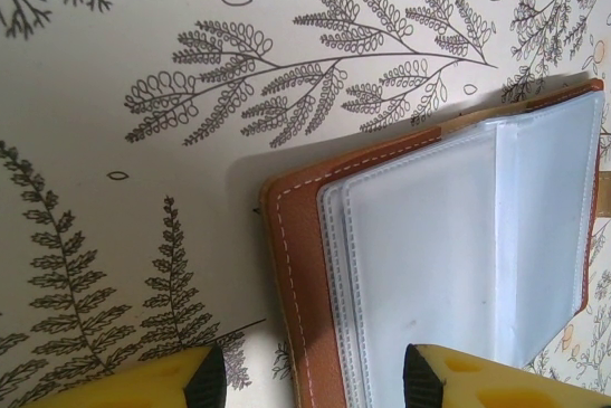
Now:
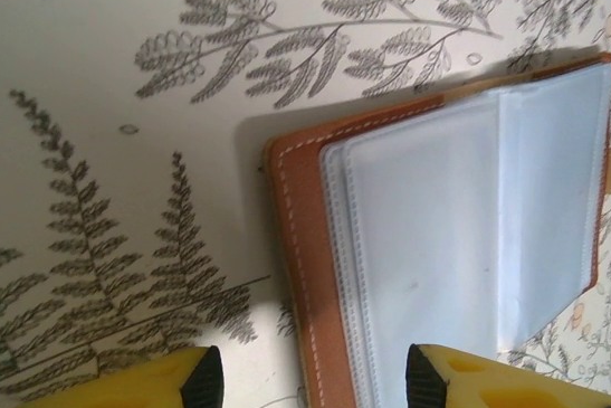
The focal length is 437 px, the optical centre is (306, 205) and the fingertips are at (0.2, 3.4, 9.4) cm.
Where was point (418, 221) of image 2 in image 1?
[416, 258]
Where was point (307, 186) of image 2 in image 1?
[305, 228]
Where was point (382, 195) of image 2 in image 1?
[381, 233]
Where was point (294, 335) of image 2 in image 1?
[290, 378]
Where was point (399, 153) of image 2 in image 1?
[398, 190]
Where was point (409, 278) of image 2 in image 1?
[407, 316]
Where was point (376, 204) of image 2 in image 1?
[375, 243]
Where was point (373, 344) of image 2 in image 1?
[371, 386]
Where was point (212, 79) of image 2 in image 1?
[206, 120]
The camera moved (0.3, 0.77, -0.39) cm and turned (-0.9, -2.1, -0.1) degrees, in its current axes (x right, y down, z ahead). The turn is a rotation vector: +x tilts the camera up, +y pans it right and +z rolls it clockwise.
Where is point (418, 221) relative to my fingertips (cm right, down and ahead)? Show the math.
In image 1: (416, 258)
Lens distortion: small
With the camera's turn undone = (416, 258) rotated by (0.9, 2.1, 0.1) degrees = (433, 252)
Parallax in y = 252 - 221 = 31 px
Pixels from centre = 252 - 205 = 47 px
Depth = (focal length × move down - pixels from centre × move ahead) / parallax = (437 × 0.77 - 47 × (-0.39)) / 31 = (336.49 - (-18.33)) / 31 = 354.82 / 31 = 11.4 cm
Right of the camera = (x - centre x) × depth / focal length = (418 - 306) × 11.4 / 437 = 2.9 cm
Down from the camera = (y - centre y) × depth / focal length = (221 - 205) × 11.4 / 437 = 0.4 cm
From the fingertips = (right, down, depth) - fingertips = (2.9, 0.4, 11.4) - (0.2, 3.4, 9.4) = (2.7, -3.0, 2.0) cm
Between the fingers? no
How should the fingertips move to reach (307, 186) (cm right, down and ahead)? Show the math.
In image 1: (305, 228)
Lens distortion: small
With the camera's turn undone = (305, 228) rotated by (0.9, 2.1, 0.1) degrees = (321, 221)
Parallax in y = 221 - 186 = 35 px
Pixels from centre = 221 - 205 = 16 px
Depth = (focal length × move down - pixels from centre × move ahead) / parallax = (437 × 0.77 - 16 × (-0.39)) / 35 = (336.49 - (-6.24)) / 35 = 342.73 / 35 = 9.8 cm
Right of the camera = (x - centre x) × depth / focal length = (307 - 306) × 9.8 / 437 = 0.0 cm
Down from the camera = (y - centre y) × depth / focal length = (186 - 205) × 9.8 / 437 = -0.4 cm
From the fingertips = (right, down, depth) - fingertips = (0.0, -0.4, 9.8) - (0.2, 3.4, 9.4) = (-0.2, -3.8, 0.4) cm
Between the fingers? no
